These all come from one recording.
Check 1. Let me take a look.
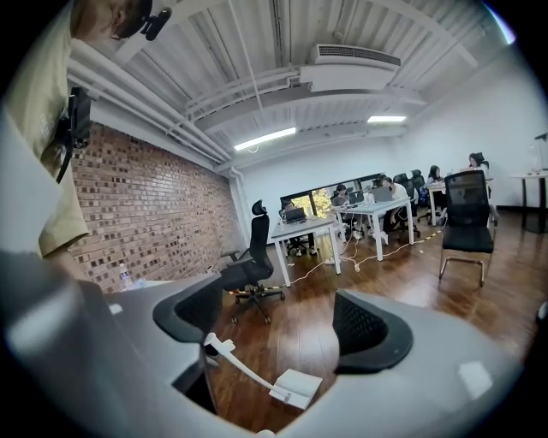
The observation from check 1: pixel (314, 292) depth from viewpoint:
136 cm
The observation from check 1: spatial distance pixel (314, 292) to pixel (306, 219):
116 cm
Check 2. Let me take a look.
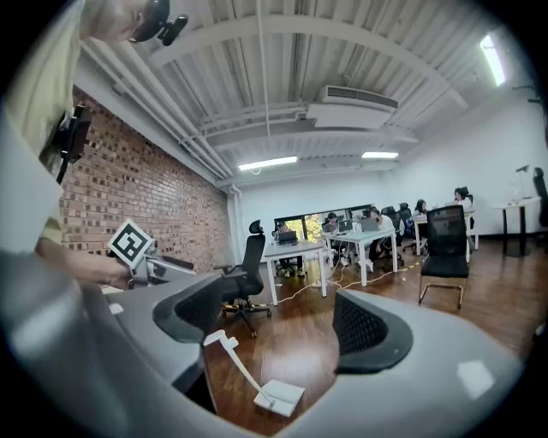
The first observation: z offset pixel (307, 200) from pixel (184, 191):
204 cm
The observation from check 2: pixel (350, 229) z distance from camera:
243 cm
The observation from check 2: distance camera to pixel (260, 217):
381 cm
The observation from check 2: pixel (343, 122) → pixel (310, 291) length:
283 cm
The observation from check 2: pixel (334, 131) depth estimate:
204 cm
